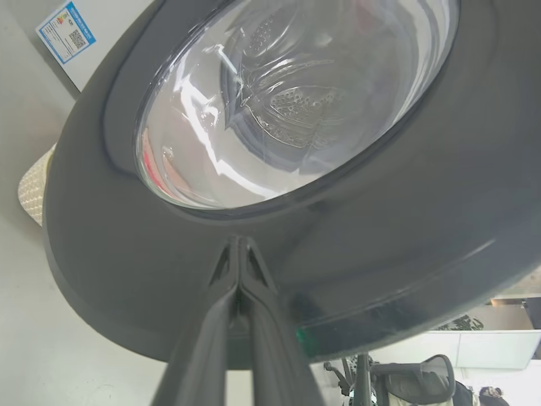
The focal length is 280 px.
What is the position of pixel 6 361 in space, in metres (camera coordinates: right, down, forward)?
(-0.380, 0.228, 0.336)

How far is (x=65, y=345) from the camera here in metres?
0.418

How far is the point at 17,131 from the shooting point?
464mm

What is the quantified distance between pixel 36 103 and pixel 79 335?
448 millimetres

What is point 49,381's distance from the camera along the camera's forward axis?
1.237ft

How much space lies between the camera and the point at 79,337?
1.461 feet

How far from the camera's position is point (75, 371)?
41.7 cm

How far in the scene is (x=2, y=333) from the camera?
34.4 centimetres

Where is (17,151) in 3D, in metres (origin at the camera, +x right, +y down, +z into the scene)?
(-0.460, -0.095, 0.452)

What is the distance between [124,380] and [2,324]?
25.1cm

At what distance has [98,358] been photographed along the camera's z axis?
462 millimetres

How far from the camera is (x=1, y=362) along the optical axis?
330 mm

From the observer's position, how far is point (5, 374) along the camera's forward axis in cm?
32.9

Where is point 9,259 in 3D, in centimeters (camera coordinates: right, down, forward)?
(-41.5, 8.8, 38.6)
